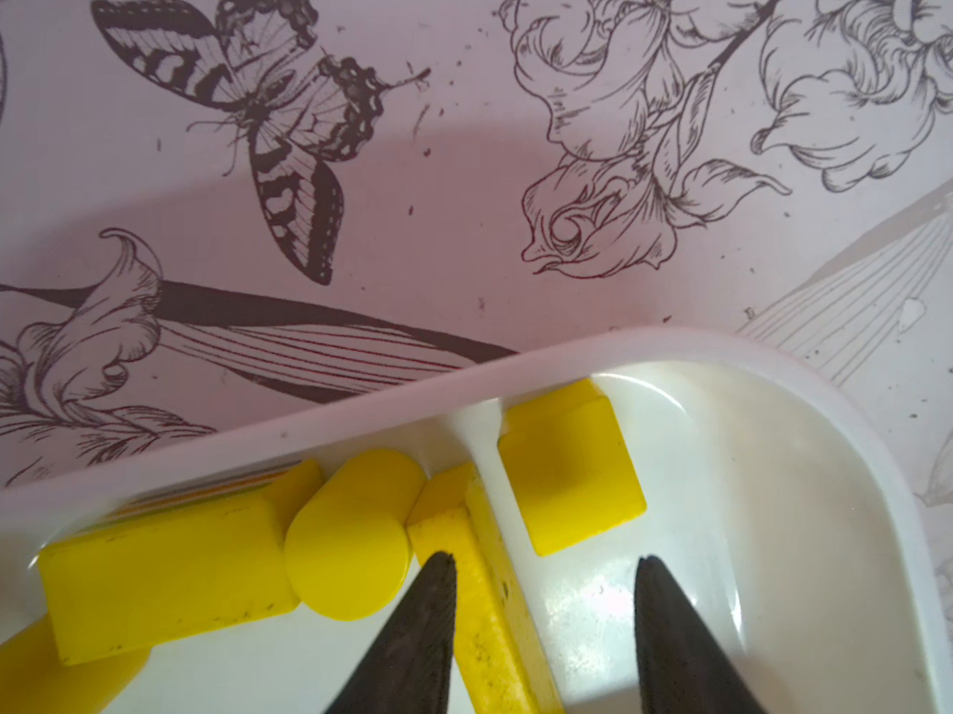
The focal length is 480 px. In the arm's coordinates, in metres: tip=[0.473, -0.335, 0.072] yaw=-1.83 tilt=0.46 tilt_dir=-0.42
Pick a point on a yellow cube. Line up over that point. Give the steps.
Yellow cube: pixel (564, 452)
Going straight down, the gripper lands at: (541, 528)
Error right in the picture ≈ 0.006 m
Error up in the picture ≈ 0.018 m
Picture right, in the arm's axes = (cos(yaw), sin(yaw)) = (cos(-1.83), sin(-1.83)) = (-0.256, -0.967)
Picture up, in the arm's axes = (-sin(yaw), cos(yaw)) = (0.967, -0.256)
Move = error right · picture right + error up · picture up = 0.006 · (-0.256, -0.967) + 0.018 · (0.967, -0.256) = (0.016, -0.010) m
Target = tip + move = (0.473, -0.335) + (0.016, -0.010) = (0.489, -0.345) m
Length of the move = √(0.016² + (-0.010)²) = 0.019 m
Lined up before the move (within 0.02 m)? 0.019 < 0.02, so yes
